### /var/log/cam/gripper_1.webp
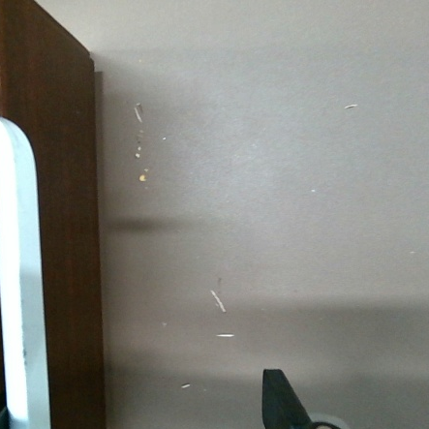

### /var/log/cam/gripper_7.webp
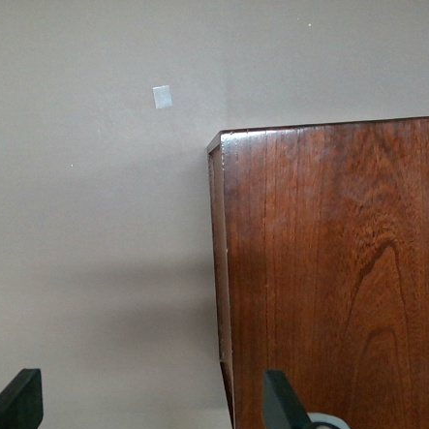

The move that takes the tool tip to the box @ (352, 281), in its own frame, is 18.2 cm to the right, 0.1 cm up and 20.3 cm forward.
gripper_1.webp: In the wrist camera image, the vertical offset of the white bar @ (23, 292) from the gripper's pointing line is 4.8 cm up.
